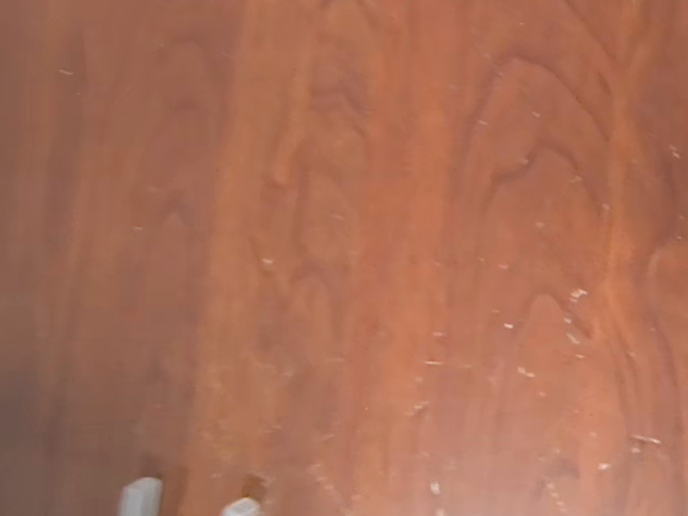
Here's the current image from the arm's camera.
1. Camera-to-pixel [284, 94] range? Report lengths in inches. Tell me briefly.
From the lens, pixel [284, 94] is about 10.2 inches away.
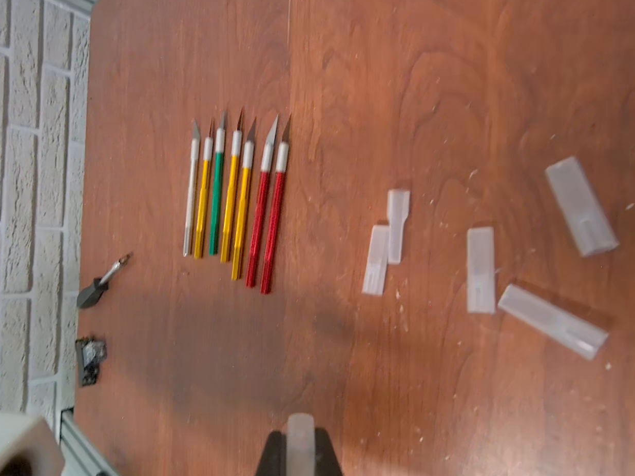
2. Camera-to-pixel [302, 427] range? Report lengths in inches. Tell me briefly.
From the lens, pixel [302, 427] is about 3.8 inches away.
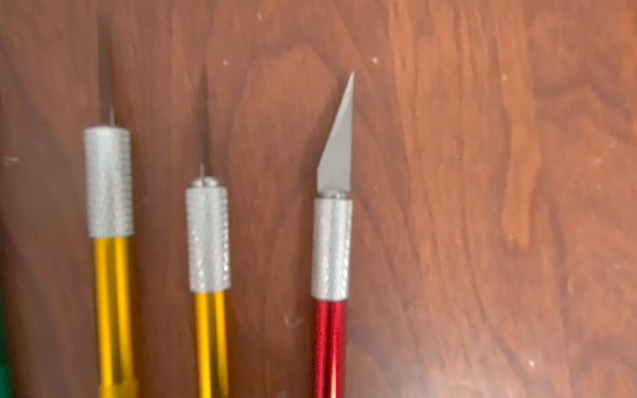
3. Camera-to-pixel [397, 184] range? Report lengths in inches. Tell me briefly.
From the lens, pixel [397, 184] is about 4.0 inches away.
